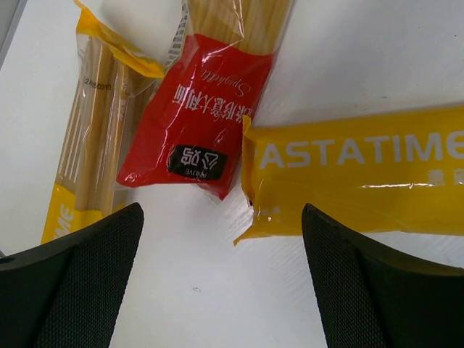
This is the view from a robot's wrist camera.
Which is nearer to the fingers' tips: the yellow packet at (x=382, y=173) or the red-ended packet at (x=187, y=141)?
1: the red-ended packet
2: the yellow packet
1: the red-ended packet
